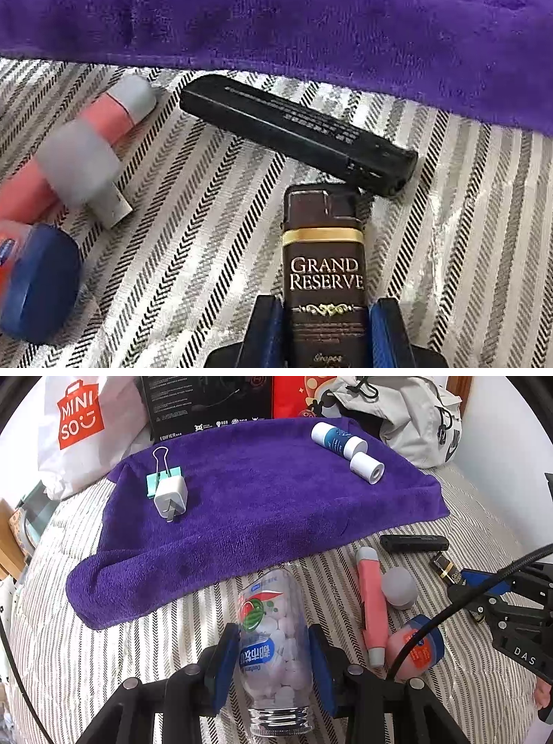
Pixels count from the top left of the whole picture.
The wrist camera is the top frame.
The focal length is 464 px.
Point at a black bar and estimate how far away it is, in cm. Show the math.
Position in the image: (298, 132)
Edge pixels: (285, 156), (307, 107)
Size in the image = √((307 - 285)² + (156 - 107)²) = 54 px
Real size ≈ 1.8 cm
Depth = focal length × real size / size in the image = 464 × 1.8 / 54 = 15.5 cm
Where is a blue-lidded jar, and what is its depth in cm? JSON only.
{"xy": [23, 272], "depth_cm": 11.0}
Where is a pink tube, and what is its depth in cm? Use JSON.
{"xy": [45, 177], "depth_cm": 12.9}
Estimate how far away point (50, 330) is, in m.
0.11
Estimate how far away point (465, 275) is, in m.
0.13
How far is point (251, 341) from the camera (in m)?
0.10
